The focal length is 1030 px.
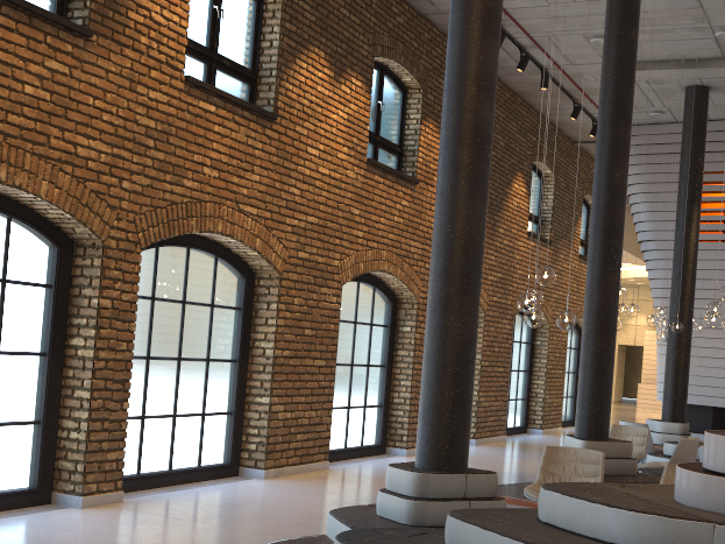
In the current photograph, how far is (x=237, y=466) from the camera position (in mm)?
11195

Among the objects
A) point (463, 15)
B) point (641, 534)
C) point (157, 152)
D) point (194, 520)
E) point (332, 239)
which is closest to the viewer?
point (641, 534)

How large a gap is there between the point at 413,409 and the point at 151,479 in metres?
5.50

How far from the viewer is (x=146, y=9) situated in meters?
9.13

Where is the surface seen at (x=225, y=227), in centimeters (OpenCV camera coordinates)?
(-136, -43, 1027)

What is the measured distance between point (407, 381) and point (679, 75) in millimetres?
5980

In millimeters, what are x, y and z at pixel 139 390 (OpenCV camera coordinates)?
(-2111, 1127, 9758)

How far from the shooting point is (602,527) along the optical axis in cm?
454

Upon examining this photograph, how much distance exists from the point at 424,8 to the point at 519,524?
10.4 meters

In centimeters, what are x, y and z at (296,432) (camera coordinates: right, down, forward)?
(-76, 184, 1170)

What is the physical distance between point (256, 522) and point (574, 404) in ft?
54.3

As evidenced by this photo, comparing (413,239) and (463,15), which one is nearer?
(463,15)

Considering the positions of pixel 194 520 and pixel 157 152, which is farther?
pixel 157 152

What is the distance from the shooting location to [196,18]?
1022cm

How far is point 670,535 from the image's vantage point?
14.1 ft

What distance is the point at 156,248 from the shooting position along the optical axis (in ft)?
32.5

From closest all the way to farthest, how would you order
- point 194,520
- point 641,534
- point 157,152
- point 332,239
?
1. point 641,534
2. point 194,520
3. point 157,152
4. point 332,239

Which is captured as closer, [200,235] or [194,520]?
[194,520]

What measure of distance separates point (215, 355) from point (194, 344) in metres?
0.40

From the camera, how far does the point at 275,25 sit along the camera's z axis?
11128 millimetres

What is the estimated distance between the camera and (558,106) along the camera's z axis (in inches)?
740

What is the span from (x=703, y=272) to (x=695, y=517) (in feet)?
50.4

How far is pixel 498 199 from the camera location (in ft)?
57.4
